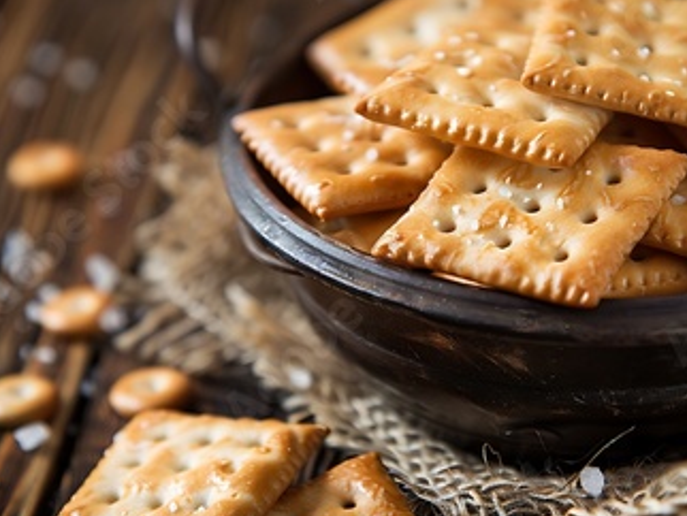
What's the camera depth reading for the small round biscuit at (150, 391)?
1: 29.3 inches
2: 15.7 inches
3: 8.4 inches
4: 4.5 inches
2: 15.7 inches

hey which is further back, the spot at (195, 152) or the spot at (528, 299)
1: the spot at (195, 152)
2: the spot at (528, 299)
1: the spot at (195, 152)

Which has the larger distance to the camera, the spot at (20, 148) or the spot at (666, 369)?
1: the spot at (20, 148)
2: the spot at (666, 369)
1: the spot at (20, 148)

